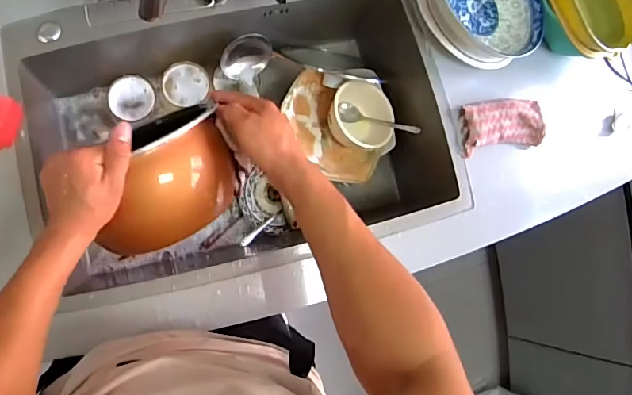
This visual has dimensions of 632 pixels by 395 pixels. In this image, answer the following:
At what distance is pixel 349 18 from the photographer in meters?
0.96

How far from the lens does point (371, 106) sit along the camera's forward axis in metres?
0.89

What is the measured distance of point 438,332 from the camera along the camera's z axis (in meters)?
0.42

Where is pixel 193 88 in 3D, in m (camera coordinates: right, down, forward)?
(-0.205, -0.187, 0.802)

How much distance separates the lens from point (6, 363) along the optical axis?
1.066ft

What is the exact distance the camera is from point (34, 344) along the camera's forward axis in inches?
14.36

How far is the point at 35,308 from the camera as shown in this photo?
0.37 meters

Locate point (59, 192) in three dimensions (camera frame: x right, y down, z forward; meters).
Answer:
(-0.244, -0.003, 0.420)

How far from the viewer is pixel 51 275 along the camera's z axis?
1.294ft

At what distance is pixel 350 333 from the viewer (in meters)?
0.47

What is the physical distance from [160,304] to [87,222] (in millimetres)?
238

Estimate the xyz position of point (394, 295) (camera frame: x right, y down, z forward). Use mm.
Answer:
(74, 86, 431)

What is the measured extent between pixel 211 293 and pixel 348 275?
265 millimetres

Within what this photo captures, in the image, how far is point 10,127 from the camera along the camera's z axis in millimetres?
566
